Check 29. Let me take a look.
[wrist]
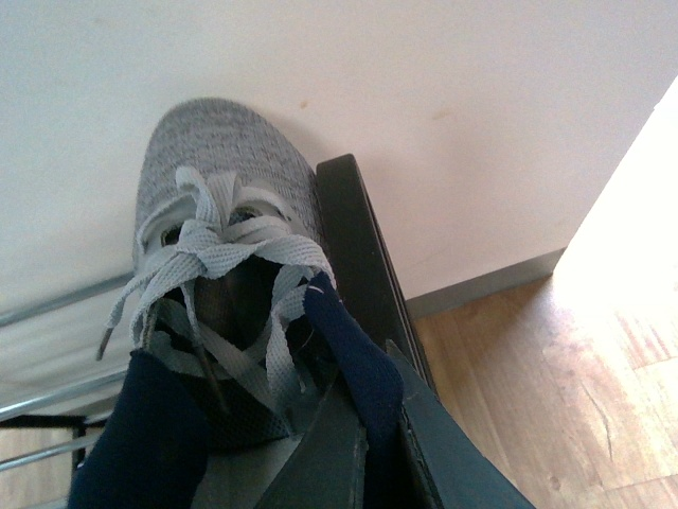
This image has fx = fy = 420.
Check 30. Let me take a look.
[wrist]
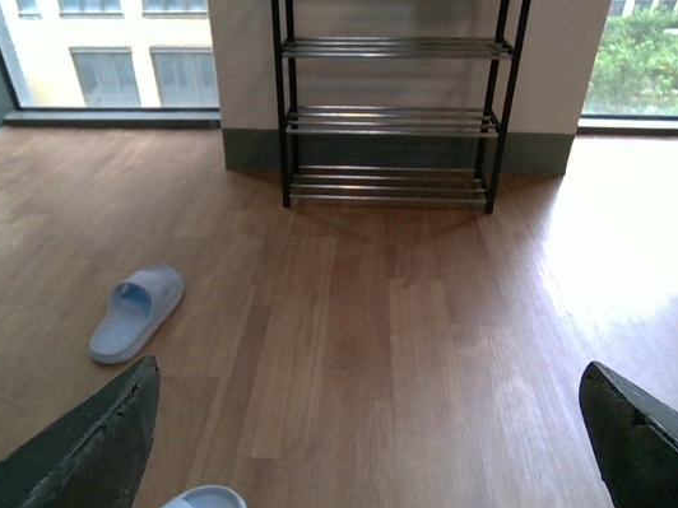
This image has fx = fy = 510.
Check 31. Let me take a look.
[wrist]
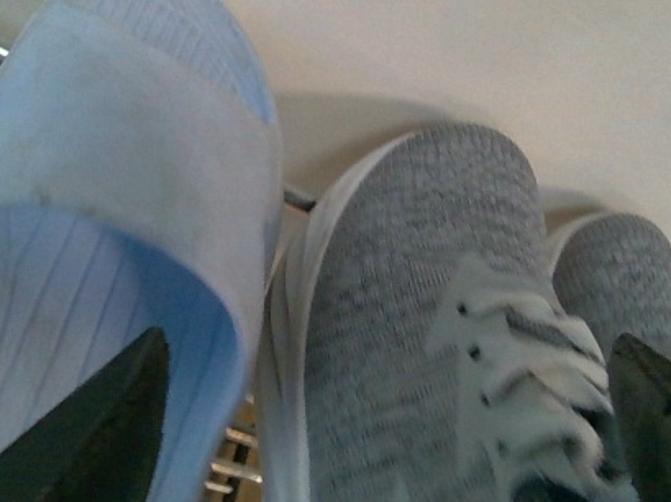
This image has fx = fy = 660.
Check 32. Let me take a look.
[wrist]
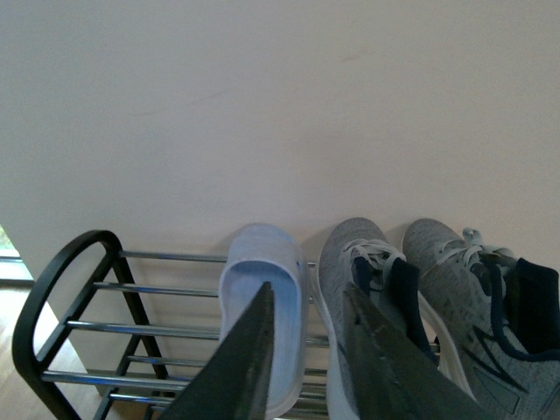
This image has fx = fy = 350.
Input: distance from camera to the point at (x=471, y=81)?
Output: 34.6 cm.
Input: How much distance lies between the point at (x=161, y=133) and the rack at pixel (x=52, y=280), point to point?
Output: 18.9 cm.
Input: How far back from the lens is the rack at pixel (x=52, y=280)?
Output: 33.0 cm.
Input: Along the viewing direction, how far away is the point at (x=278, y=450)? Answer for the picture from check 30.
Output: 66.4 cm.
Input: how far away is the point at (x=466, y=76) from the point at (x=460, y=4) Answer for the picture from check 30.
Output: 17.1 cm.
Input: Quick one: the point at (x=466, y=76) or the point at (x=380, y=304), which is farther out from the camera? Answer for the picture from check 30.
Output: The point at (x=466, y=76).
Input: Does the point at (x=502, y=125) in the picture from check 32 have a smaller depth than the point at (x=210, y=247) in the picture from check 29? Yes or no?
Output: No.
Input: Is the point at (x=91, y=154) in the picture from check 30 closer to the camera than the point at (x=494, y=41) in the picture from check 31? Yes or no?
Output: No.
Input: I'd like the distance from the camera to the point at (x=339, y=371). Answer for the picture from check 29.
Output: 8.1 cm.
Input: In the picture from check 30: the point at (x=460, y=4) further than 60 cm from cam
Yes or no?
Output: Yes.
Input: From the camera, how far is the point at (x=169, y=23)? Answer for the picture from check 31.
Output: 16.9 cm.
